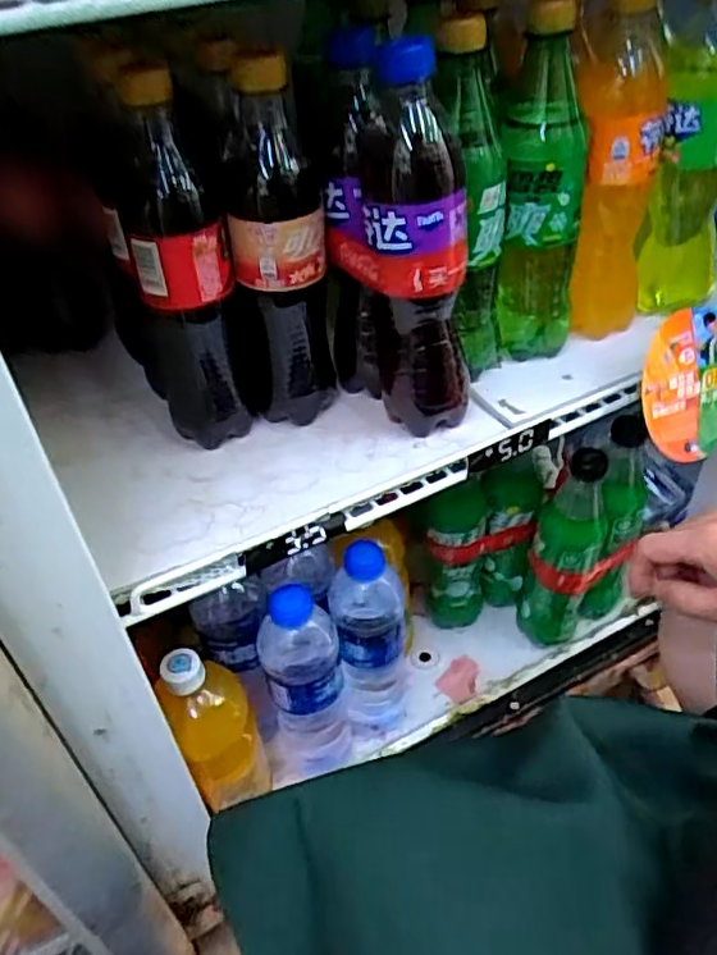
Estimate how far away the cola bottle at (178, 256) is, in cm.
48.1
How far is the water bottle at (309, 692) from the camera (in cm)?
61.7
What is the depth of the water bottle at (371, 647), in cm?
64.6
